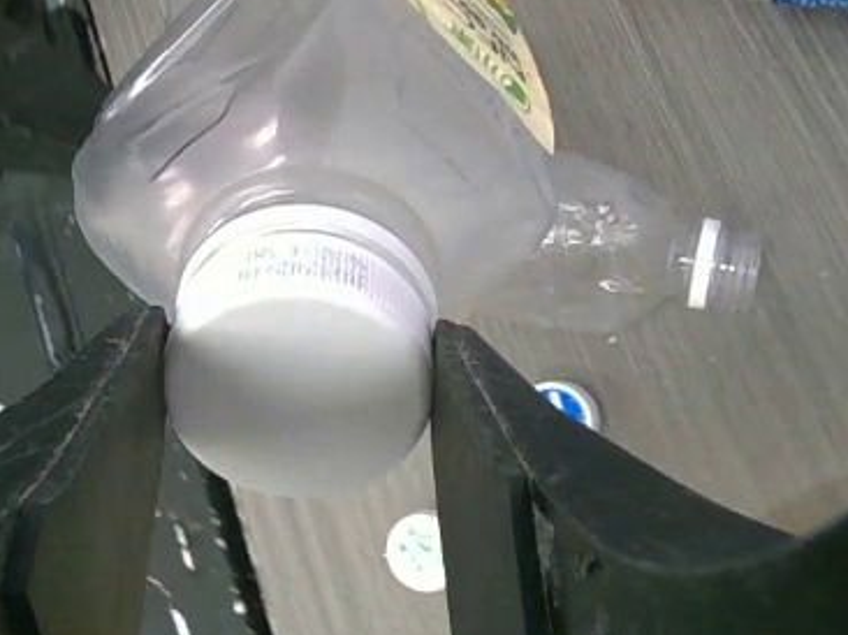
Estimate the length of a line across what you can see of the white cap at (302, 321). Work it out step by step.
Real size ≈ 4.3 cm
Endpoints: (289, 495), (311, 206)
Size in pixels = √((311 − 289)² + (495 − 206)²) = 290 px
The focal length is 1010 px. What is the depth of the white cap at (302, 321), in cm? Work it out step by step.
Distance = focal length × real size / size in pixels = 1010 × 4.3 / 290 = 15.0 cm
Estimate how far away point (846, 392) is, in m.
0.35
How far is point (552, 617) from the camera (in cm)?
7.1
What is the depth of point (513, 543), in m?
0.08
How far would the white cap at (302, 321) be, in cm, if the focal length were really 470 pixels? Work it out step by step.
Distance = focal length × real size / size in pixels = 470 × 4.3 / 290 = 7.0 cm
